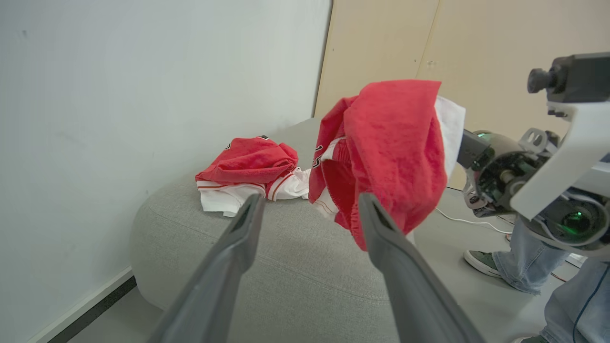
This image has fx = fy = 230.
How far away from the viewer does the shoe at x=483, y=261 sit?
0.848 m
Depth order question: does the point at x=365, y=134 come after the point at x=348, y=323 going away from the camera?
Nope
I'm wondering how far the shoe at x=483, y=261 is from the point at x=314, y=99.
1.310 m
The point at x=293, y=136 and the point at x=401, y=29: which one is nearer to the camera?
The point at x=293, y=136
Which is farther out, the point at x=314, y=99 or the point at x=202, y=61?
The point at x=314, y=99
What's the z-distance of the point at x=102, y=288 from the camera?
0.524 m
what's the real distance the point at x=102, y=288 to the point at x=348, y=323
0.575 m
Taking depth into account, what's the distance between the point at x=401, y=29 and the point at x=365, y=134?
1.462 m
